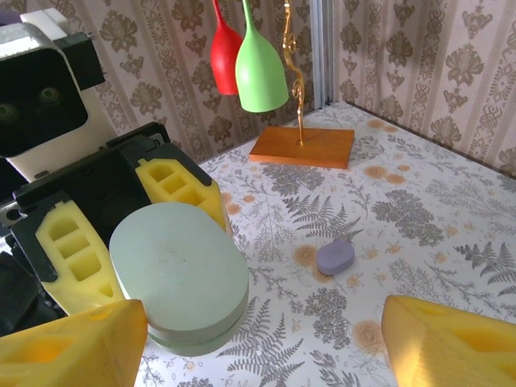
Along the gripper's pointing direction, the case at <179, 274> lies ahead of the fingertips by 1.4 cm.
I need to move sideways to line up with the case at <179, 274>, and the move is 2.8 cm to the left.
